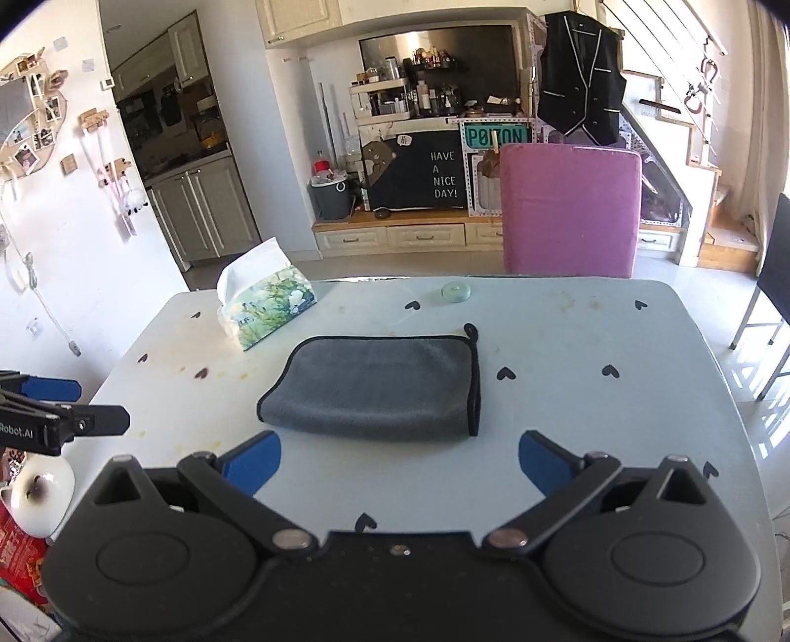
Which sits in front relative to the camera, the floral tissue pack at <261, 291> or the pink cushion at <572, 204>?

The floral tissue pack.

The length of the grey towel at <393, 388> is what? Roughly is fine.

Roughly 30 cm.

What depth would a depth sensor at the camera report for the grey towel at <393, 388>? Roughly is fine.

Roughly 50 cm.

